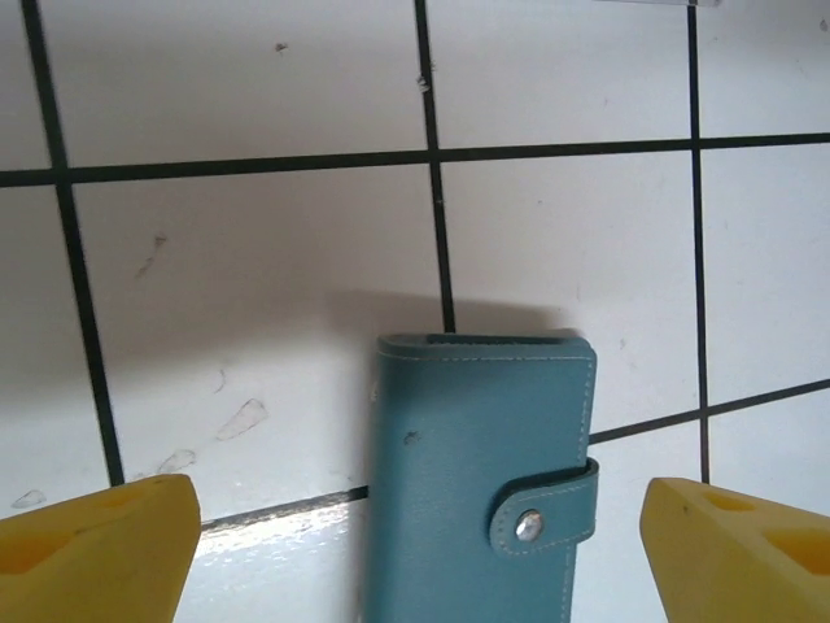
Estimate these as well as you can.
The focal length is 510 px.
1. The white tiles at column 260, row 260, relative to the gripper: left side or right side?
left
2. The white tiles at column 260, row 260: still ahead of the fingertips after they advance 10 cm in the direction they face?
nope
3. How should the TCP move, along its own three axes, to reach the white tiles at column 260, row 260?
left 4.5 cm / up 2.2 cm / forward 6.7 cm
